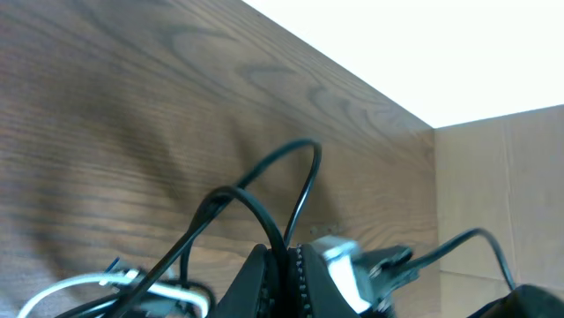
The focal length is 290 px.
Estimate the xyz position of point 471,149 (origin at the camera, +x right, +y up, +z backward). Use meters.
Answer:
(0.518, 0.027, -0.788)

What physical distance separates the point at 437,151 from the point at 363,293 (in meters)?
0.81

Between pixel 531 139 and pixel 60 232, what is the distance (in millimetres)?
927

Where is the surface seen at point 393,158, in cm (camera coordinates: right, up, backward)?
(25.5, 0.2, -66.8)

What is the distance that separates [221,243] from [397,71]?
0.47m

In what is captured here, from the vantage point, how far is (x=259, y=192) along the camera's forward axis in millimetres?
385

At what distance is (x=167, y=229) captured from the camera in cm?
29.7

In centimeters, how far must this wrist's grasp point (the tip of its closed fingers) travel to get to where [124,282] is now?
23.4

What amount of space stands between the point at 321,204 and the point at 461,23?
34.6 cm

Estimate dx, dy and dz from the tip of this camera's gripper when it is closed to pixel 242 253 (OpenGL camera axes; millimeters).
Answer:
(-51, -83, -262)

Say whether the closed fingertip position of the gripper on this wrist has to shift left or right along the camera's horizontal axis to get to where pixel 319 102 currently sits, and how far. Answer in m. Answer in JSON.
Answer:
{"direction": "right", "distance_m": 0.062}

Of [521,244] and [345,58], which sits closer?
[345,58]

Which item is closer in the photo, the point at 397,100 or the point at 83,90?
the point at 83,90

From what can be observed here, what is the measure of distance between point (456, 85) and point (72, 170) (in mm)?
676

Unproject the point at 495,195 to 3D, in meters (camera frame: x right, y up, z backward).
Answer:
(0.543, -0.093, -0.728)

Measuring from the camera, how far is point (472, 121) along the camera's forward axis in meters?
0.80

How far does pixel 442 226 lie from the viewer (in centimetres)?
80.3

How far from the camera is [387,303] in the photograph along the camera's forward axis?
0.16 metres

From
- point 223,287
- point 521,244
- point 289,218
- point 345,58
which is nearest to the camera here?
point 223,287

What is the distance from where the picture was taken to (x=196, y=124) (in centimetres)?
33.3

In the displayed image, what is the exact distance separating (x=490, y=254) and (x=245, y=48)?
769 millimetres

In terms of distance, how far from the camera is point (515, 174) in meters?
0.71

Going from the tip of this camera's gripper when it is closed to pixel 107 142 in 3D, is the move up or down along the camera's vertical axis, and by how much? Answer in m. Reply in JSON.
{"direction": "up", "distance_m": 0.049}

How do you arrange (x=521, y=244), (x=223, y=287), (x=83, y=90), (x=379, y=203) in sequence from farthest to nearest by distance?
(x=521, y=244)
(x=379, y=203)
(x=223, y=287)
(x=83, y=90)

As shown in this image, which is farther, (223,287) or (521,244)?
(521,244)

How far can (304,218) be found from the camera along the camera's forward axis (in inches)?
17.29

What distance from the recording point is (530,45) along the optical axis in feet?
1.52
